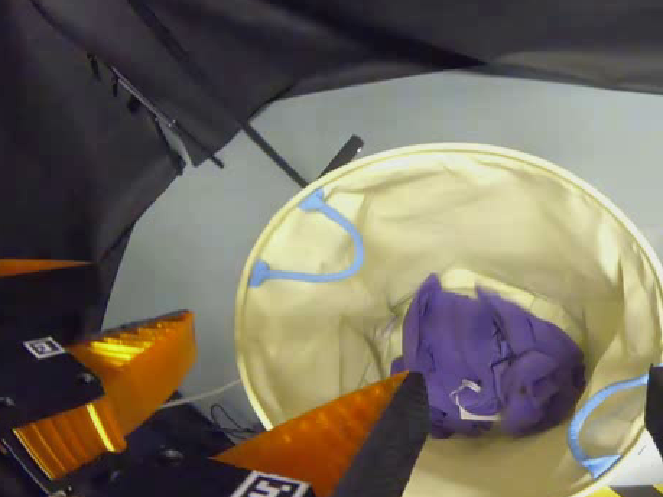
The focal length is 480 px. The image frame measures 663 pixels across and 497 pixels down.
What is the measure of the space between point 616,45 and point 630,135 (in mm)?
197

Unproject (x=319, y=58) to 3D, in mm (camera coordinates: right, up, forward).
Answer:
(-45, 404, 839)

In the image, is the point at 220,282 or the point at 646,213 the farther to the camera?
the point at 220,282

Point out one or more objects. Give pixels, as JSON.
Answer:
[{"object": "hamper", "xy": [409, 210]}]

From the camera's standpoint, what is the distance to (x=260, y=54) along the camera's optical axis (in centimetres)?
84.2

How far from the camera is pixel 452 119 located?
0.844 metres

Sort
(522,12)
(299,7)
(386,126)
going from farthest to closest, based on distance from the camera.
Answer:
(386,126)
(299,7)
(522,12)

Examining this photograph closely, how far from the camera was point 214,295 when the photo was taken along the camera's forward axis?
1.014m

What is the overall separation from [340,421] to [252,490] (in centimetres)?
5.0

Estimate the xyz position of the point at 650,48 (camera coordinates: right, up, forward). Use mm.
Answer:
(515, 385, 572)

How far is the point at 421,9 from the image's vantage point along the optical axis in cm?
63.9

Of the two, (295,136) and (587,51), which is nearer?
(587,51)

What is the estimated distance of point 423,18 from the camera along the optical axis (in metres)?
0.655

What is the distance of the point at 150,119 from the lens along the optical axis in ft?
3.413

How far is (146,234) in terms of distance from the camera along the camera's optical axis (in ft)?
3.794

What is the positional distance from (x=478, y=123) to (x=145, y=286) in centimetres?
90.5

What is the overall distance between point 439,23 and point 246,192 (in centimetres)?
59.2

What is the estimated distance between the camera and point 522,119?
780 mm
